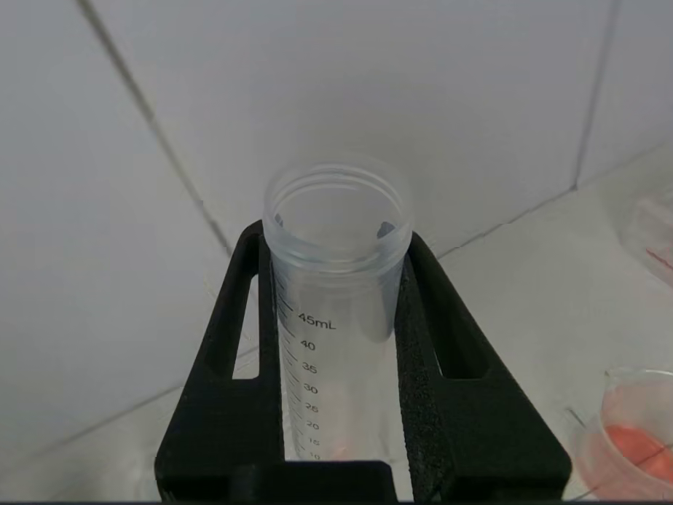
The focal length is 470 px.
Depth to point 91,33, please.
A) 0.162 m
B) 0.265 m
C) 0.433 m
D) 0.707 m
B)
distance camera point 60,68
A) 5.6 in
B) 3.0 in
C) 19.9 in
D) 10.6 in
D)
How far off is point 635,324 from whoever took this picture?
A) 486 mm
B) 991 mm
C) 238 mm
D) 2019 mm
A)
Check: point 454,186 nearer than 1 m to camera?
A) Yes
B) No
A)
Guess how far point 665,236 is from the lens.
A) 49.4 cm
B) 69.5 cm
A)
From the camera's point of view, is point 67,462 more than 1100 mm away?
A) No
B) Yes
A)
